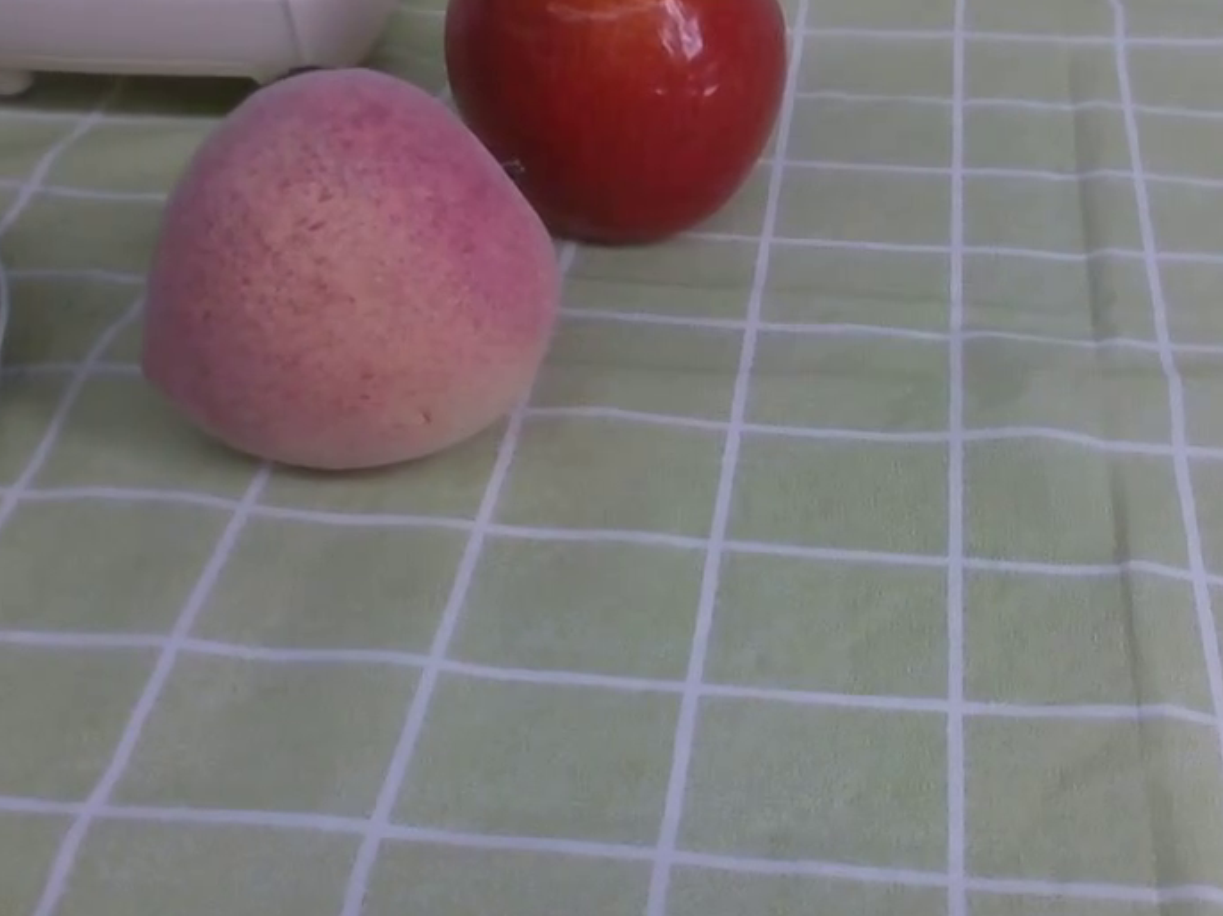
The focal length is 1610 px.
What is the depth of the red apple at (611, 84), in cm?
37.3
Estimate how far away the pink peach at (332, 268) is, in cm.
29.6
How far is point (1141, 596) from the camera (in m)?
0.311
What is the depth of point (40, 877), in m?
0.263
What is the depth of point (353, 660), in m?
0.298
